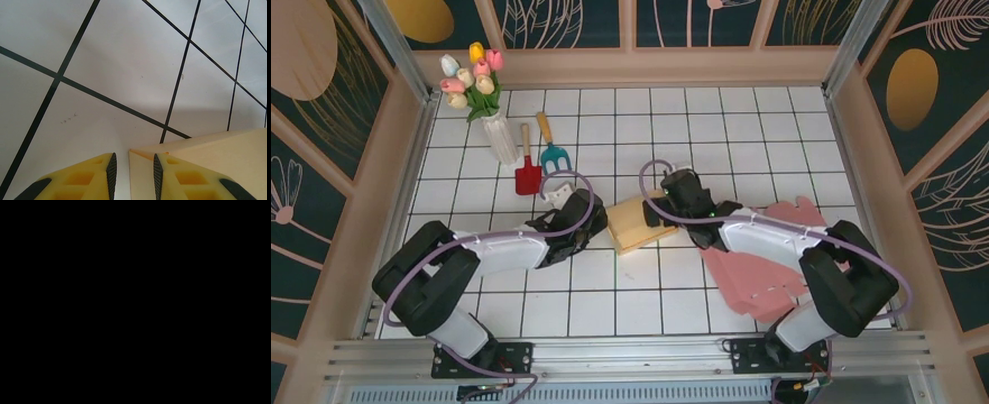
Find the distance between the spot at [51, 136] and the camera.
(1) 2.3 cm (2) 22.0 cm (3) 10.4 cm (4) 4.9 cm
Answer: 3
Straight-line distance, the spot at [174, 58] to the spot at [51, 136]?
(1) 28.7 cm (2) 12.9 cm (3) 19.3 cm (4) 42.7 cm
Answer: 2
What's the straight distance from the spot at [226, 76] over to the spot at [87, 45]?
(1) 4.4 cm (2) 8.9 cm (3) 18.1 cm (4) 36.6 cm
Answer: 3
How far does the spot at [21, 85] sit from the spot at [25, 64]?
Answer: 1.3 cm
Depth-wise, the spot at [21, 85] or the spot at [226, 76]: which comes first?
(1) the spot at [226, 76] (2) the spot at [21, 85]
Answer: 2
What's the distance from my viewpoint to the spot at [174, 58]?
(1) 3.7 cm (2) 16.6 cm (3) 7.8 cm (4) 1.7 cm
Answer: 2
